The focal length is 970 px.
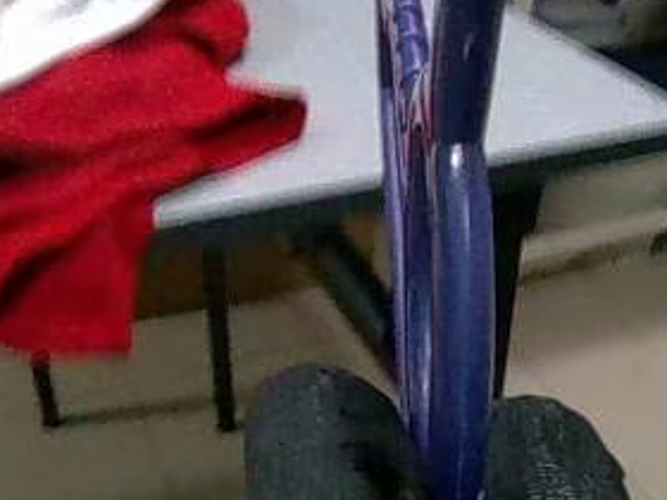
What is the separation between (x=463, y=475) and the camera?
3.05 inches

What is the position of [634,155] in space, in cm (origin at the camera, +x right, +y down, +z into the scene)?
(13.4, -4.1, 43.3)

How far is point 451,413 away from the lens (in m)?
0.079

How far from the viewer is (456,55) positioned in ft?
0.238

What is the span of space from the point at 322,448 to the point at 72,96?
346 mm

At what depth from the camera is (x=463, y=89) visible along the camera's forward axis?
76 millimetres

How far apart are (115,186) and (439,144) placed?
28.5cm

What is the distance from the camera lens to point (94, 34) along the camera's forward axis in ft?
1.468

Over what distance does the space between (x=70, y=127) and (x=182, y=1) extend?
12.8 centimetres

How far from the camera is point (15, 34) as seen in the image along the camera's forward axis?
0.436 metres

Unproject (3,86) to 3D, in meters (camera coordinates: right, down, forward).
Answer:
(-0.137, -0.067, 0.412)

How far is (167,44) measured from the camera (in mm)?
460

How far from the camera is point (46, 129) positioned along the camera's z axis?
37.3cm

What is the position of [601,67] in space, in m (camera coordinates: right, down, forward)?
(0.135, -0.091, 0.491)

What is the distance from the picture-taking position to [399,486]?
72mm
